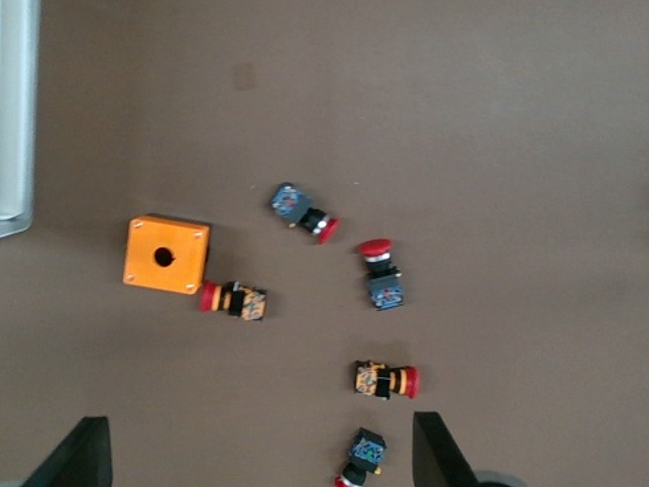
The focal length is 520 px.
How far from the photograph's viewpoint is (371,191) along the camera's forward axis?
0.601 metres

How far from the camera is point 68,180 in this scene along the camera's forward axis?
57.7 cm

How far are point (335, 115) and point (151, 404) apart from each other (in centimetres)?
41.6

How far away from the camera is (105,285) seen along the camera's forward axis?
1.969ft

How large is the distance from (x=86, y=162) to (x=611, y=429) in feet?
2.380

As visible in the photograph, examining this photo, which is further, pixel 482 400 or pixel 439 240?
pixel 482 400

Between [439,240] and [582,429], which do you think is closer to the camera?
[439,240]

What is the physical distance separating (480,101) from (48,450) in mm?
677

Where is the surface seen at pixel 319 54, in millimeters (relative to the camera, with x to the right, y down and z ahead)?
(-6, -212, 570)

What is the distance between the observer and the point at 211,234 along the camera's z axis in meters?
0.598

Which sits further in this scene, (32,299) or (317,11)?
(32,299)

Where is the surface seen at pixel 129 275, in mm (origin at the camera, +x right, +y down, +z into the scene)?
(-211, 35, 543)

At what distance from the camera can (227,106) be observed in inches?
22.59

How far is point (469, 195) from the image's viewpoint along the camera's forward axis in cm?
60.9

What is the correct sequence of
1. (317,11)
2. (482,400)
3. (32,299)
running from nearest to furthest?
(317,11), (32,299), (482,400)

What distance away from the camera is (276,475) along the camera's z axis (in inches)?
25.86

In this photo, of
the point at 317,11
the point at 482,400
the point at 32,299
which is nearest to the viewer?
the point at 317,11

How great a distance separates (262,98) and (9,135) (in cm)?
27.8

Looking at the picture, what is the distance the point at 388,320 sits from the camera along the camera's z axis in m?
0.629

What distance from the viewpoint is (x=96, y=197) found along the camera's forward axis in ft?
1.909

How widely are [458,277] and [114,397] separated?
1.467ft

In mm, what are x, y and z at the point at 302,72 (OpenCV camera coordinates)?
(-25, -193, 572)

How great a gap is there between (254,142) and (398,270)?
8.71 inches
